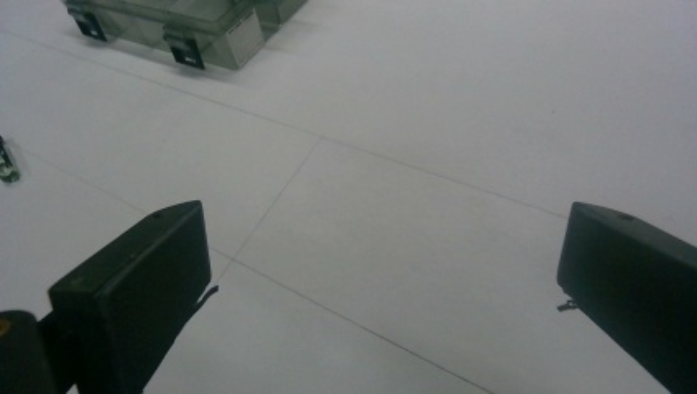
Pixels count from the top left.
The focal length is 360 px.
Tell me the distance from the viewpoint to point [607, 301]. Reply in plain English.
The distance from the camera to point [607, 301] comes out to 7.8 centimeters.
What distance separates point [300, 220] from the camera? Reply in plain English.
In this image, the depth of point [300, 220] is roughly 19.6 centimeters.
Of point [30, 112] and point [206, 358], which is a longer way from the camera? Reply in plain English.
Comparing point [206, 358] and point [30, 112], the more distant object is point [30, 112].
Point [268, 289] or point [449, 54]: which one is nearer the camera? Reply in plain English.
Of point [268, 289] and point [449, 54], the shallower in depth is point [268, 289].
Say whether point [61, 151] is located less than 10 centimeters from the camera that shot this.
No.
